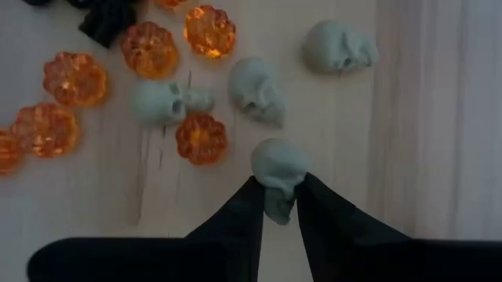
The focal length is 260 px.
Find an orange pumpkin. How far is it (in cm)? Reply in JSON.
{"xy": [201, 133], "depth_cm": 11.2}
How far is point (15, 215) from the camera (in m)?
0.111
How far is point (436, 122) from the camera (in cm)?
13.6
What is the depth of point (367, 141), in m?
0.131
